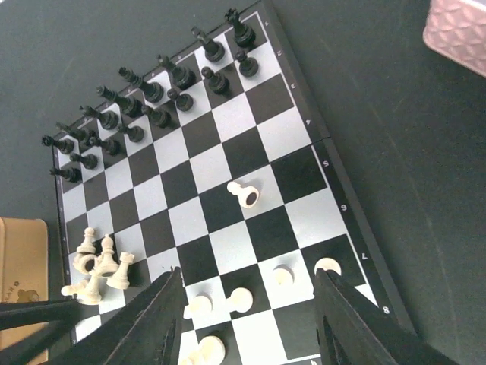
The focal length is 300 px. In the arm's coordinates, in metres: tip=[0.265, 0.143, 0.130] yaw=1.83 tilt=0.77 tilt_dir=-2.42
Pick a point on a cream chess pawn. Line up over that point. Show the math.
Cream chess pawn: pixel (248, 195)
Where the gripper would land: (318, 267)
Offset right in the picture ≈ -0.040 m
Offset up in the picture ≈ 0.048 m
Picture right, in the arm's axes = (cos(yaw), sin(yaw)) = (cos(1.83), sin(1.83)) = (-0.256, 0.967)
Picture up, in the arm's axes = (-sin(yaw), cos(yaw)) = (-0.967, -0.256)
Move = offset right * picture right + offset up * picture up = -0.040 * (-0.256, 0.967) + 0.048 * (-0.967, -0.256) = (-0.036, -0.051) m
Goal = tip + move = (0.265, 0.143) + (-0.036, -0.051) = (0.229, 0.092) m
Distance to move = sqrt((-0.036)^2 + (-0.051)^2) = 0.062 m
Already lined up (within 0.02 m)? 0.062 >= 0.02, so no
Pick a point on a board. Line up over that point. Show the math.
Board: pixel (159, 197)
Where the gripper would land: (318, 267)
Offset right in the picture ≈ -0.126 m
Offset up in the picture ≈ 0.055 m
Picture right, in the arm's axes = (cos(yaw), sin(yaw)) = (cos(1.83), sin(1.83)) = (-0.256, 0.967)
Picture up, in the arm's axes = (-sin(yaw), cos(yaw)) = (-0.967, -0.256)
Move = offset right * picture right + offset up * picture up = -0.126 * (-0.256, 0.967) + 0.055 * (-0.967, -0.256) = (-0.021, -0.136) m
Goal = tip + move = (0.265, 0.143) + (-0.021, -0.136) = (0.244, 0.007) m
Distance to move = sqrt((-0.021)^2 + (-0.136)^2) = 0.138 m
Already lined up (within 0.02 m)? 0.138 >= 0.02, so no
